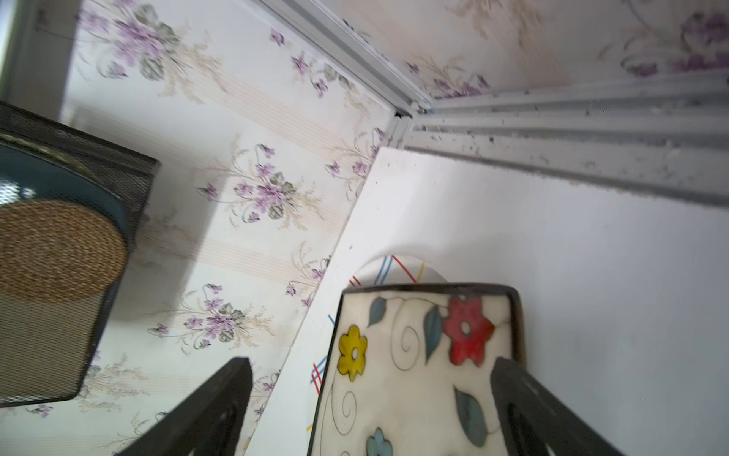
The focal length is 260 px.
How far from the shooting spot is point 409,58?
0.332 m

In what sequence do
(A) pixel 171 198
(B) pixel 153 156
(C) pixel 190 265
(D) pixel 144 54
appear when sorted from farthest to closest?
(C) pixel 190 265
(A) pixel 171 198
(B) pixel 153 156
(D) pixel 144 54

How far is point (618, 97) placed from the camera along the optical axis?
0.192m

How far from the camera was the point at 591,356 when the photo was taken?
13.3cm

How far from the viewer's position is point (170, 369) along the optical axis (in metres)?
0.423

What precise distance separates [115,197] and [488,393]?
14.05 inches

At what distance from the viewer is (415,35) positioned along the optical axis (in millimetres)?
285

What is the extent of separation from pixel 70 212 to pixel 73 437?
1.278 feet

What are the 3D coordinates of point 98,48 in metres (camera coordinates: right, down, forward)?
(-0.292, -0.180, 0.278)

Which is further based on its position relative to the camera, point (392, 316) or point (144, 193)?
point (144, 193)

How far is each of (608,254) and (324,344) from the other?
309 mm

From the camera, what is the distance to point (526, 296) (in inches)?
6.52

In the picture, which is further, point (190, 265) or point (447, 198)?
point (190, 265)

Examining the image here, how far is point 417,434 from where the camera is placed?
17.7 centimetres

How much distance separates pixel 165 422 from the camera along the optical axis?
65mm

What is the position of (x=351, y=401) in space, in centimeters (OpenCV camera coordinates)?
(-1.5, 15.6, 24.5)

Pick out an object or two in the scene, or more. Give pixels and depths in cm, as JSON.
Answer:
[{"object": "square floral plate", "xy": [418, 356], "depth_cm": 19.3}]

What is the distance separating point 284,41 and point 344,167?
0.603 feet
